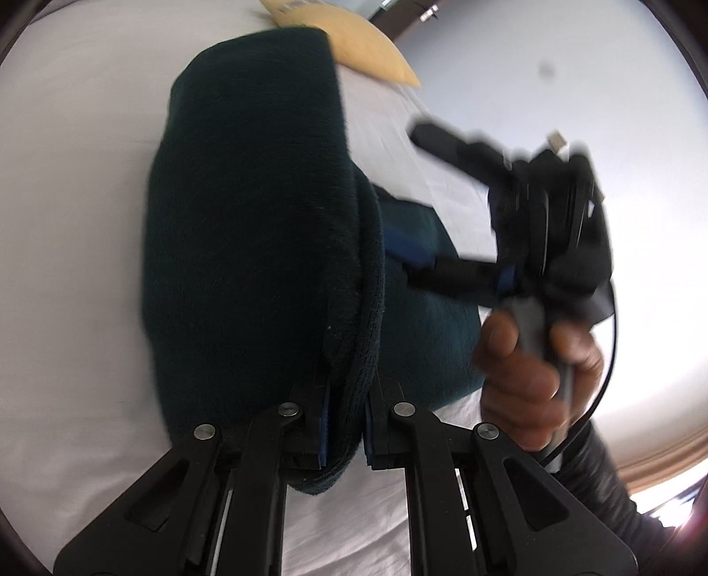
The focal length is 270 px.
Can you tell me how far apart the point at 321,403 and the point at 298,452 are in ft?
0.069

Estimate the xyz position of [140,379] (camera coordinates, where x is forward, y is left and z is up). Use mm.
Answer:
(127, 127, -58)

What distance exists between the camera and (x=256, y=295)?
116mm

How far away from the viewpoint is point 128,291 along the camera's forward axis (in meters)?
0.140

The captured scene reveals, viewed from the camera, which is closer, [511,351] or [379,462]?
[379,462]

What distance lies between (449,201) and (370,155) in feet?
0.616

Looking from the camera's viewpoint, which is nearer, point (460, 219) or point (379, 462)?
point (379, 462)

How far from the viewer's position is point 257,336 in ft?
0.381

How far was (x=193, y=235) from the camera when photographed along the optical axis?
0.116 meters

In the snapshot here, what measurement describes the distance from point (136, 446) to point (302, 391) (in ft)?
0.431

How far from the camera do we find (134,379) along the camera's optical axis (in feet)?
0.411

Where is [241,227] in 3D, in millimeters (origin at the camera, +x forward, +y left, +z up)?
(114, 46, 27)

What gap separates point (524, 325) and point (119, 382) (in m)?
0.240

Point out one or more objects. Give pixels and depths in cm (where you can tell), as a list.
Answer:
- dark teal knitted garment (248, 248): 11.5 cm
- white bed sheet (67, 222)
- yellow pillow (354, 44)
- cable (614, 331)

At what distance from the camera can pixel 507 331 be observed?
0.120m

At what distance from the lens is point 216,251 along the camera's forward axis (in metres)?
0.116

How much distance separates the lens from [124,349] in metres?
0.127

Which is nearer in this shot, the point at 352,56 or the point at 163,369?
the point at 163,369
